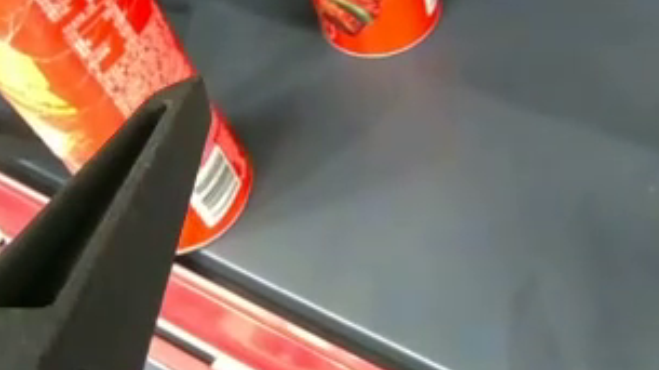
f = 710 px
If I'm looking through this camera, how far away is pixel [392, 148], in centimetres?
Maybe 33.7 centimetres.
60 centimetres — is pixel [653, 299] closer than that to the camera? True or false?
True.
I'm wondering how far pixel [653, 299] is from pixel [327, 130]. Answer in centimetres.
~16.9 centimetres
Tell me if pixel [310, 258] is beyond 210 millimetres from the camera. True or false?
True.
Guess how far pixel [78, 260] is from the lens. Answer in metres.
0.087 metres.
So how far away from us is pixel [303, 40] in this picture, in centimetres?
About 39.3 centimetres.
